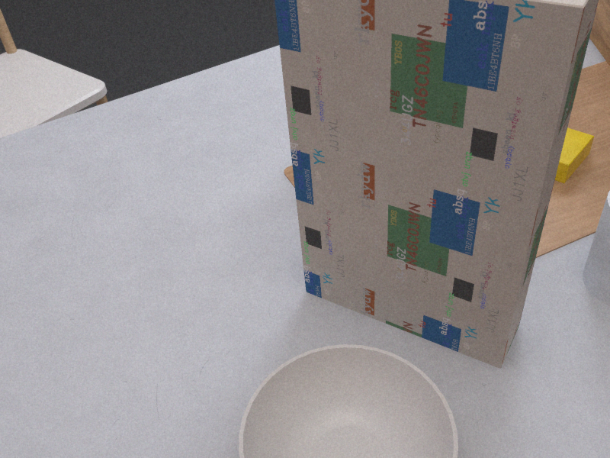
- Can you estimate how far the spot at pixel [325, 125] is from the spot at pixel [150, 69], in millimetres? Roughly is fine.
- 2301 mm
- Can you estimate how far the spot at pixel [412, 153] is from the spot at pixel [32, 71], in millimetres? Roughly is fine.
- 1459 mm
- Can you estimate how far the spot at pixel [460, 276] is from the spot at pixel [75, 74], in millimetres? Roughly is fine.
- 1372 mm
